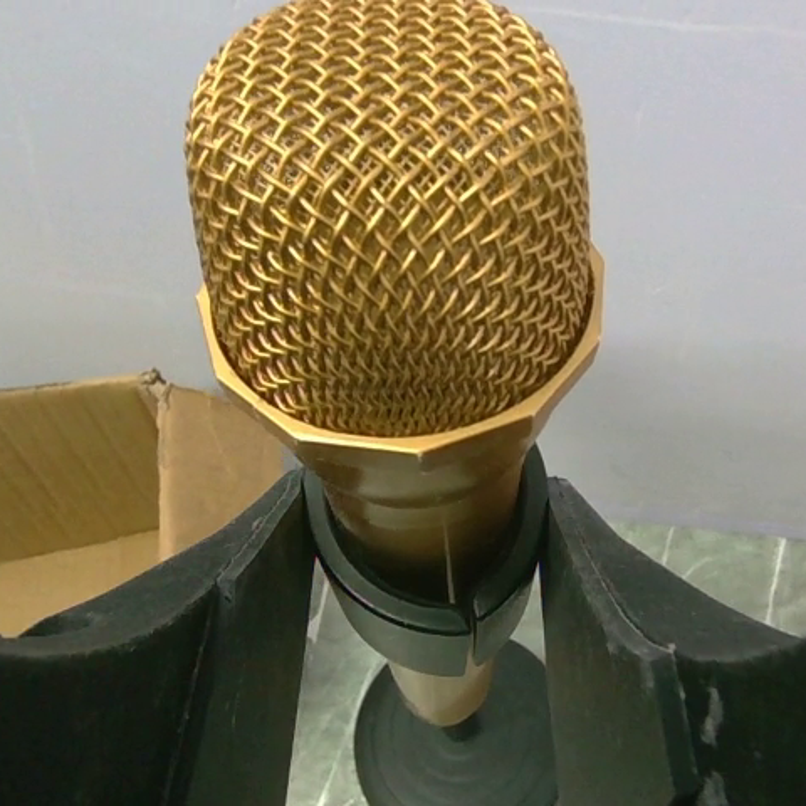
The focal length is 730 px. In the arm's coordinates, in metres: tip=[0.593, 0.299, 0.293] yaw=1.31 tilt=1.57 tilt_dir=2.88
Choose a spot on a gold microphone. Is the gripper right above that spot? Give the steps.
Gold microphone: at (402, 294)
Going straight down, the gripper lands at: (430, 491)
Error right in the picture ≈ 0.002 m
Error up in the picture ≈ -0.024 m, after correcting for the viewing angle (in raw pixels, the point is above the landing spot)
Picture right, in the arm's axes = (cos(yaw), sin(yaw)) = (cos(1.31), sin(1.31)) = (0.258, 0.966)
Picture up, in the arm's axes = (-sin(yaw), cos(yaw)) = (-0.966, 0.258)
Move = error right × picture right + error up × picture up = 0.002 × (0.258, 0.966) + (-0.024) × (-0.966, 0.258) = (0.024, -0.004) m
Target = tip + move = (0.593, 0.299) + (0.024, -0.004) = (0.617, 0.295) m
Distance to move = √(0.024² + (-0.004)²) = 0.024 m
Lined up (within 0.02 m)? 0.024 ≥ 0.02, so no
